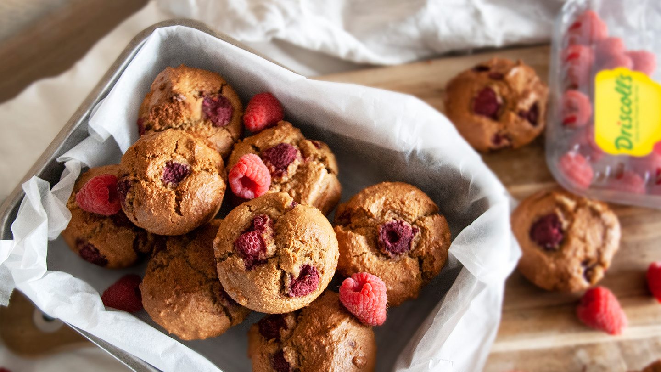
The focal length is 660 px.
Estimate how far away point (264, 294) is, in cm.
33.4
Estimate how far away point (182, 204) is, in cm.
34.9
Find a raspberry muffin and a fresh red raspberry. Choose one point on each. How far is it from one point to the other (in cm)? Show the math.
Raspberry muffin: pixel (276, 253), depth ≈ 33.6 cm
Fresh red raspberry: pixel (365, 298), depth ≈ 34.1 cm
Difference across the image ≈ 5.2 cm
Depth difference = 34.1 - 33.6 = 0.5 cm
Distance = √(difference across the image² + depth difference²) = √(5.2² + 0.5²) = 5.2 cm
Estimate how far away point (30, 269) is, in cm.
35.3
